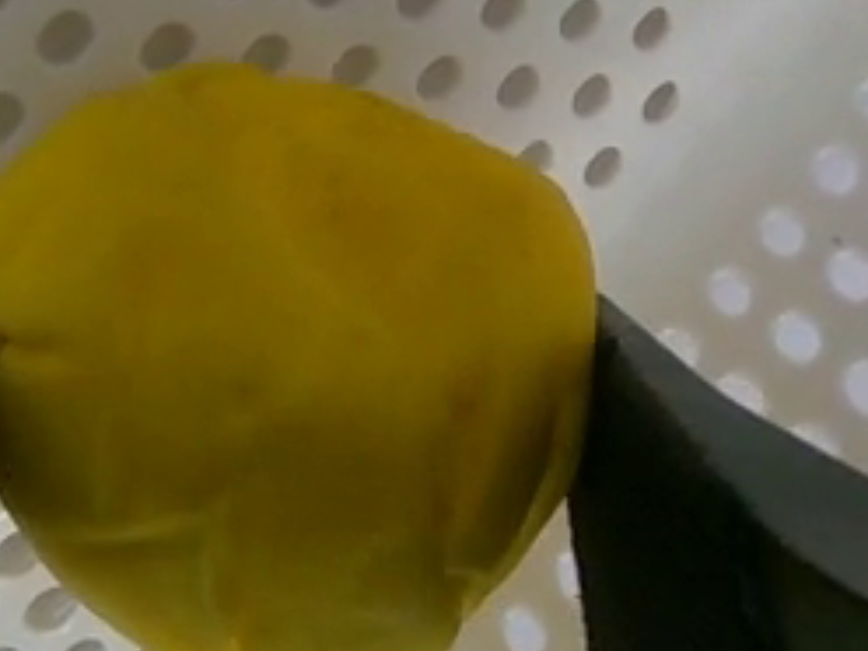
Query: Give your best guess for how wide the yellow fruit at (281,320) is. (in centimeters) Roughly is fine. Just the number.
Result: 6
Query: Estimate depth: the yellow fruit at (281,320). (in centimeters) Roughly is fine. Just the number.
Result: 12
